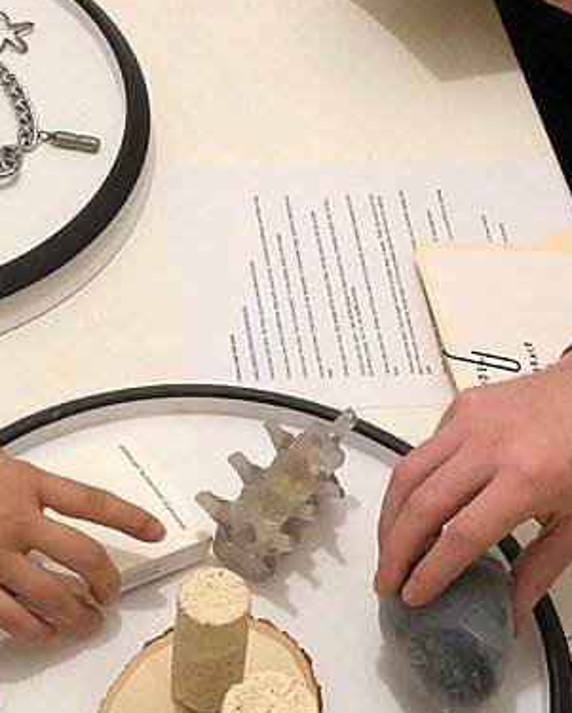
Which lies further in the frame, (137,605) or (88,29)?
(88,29)

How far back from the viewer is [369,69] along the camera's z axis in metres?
1.10

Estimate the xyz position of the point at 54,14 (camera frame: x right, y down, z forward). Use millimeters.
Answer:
(-163, -239, 1066)

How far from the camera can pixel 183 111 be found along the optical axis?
1.05 m

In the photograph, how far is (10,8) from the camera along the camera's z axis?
106 cm

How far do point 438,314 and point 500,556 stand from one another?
0.20 metres

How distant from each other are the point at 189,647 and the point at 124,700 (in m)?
0.05

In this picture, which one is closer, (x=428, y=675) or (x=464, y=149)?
(x=428, y=675)

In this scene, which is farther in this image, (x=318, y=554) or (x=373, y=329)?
(x=373, y=329)

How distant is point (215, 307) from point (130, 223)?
89 mm

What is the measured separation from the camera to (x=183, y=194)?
0.99 meters

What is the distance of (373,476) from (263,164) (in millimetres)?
283

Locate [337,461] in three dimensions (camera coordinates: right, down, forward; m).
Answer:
(0.03, 0.05, 0.76)

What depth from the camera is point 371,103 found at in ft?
3.54

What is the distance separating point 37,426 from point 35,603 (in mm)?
129

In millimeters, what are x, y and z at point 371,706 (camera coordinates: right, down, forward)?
(42, 172, 722)

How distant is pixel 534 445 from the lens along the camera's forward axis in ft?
2.46

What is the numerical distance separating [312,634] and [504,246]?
13.3 inches

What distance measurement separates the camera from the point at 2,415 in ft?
2.77

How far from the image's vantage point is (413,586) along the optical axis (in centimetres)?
70

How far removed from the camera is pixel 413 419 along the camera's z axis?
879 mm
